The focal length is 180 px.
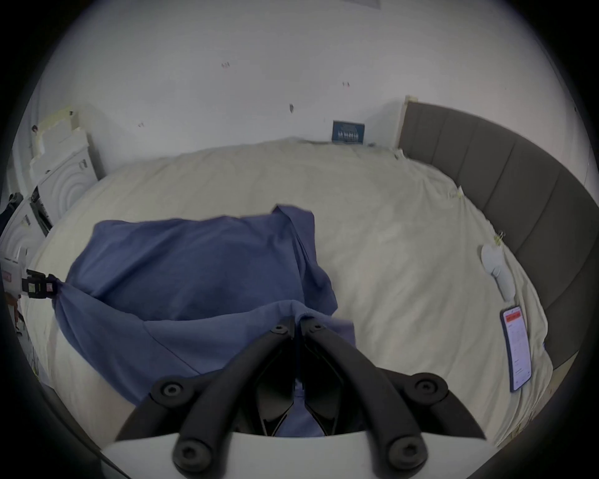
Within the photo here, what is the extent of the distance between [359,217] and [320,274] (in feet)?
0.514

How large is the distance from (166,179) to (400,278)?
72.2 cm

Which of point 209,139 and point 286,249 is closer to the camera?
point 286,249

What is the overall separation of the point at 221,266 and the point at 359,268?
0.188 meters

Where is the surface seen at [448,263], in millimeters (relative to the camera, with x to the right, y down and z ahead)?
(258, 42, 236)

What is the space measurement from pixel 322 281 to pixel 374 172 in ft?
1.359

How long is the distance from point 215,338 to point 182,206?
13.01 inches

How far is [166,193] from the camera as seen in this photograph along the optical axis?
402 mm

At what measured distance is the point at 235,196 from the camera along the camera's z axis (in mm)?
374

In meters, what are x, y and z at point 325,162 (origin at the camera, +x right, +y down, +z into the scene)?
(0.083, -0.249, 0.529)

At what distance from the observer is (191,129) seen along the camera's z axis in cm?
76.2

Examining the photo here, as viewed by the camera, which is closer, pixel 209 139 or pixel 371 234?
pixel 371 234

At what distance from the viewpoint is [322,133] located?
2.768 ft

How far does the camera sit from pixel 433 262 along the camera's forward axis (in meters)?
0.241

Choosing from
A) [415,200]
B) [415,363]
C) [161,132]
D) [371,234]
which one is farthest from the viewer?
[161,132]

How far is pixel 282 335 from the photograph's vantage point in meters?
0.080

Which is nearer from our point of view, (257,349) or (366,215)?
(257,349)

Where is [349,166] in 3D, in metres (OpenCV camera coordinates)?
(0.152, -0.227, 0.505)

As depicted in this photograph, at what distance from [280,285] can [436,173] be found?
61.9 cm

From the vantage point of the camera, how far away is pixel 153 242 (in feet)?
0.758

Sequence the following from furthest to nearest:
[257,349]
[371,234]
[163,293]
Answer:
[371,234] → [163,293] → [257,349]

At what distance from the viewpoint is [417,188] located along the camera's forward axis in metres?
0.412

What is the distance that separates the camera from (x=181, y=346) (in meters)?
0.140
